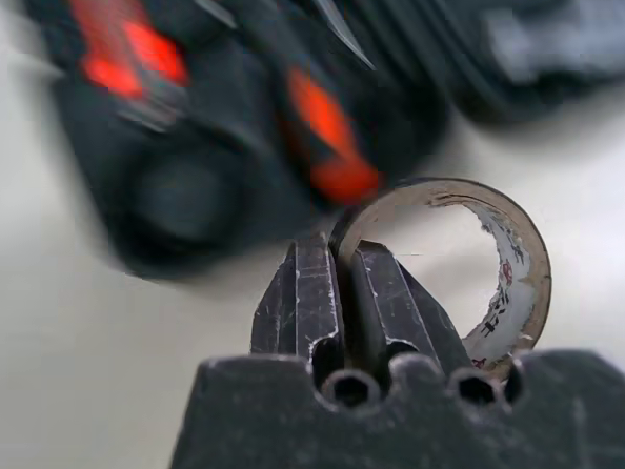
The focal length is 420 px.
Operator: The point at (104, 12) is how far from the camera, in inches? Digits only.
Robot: 6.6
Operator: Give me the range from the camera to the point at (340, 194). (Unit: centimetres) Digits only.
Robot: 14.7
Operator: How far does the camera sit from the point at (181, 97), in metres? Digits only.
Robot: 0.161
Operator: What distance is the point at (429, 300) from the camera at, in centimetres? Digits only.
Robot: 7.3
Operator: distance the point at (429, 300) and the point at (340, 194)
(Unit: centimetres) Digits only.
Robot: 7.9
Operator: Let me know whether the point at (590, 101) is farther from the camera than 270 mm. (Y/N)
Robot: N
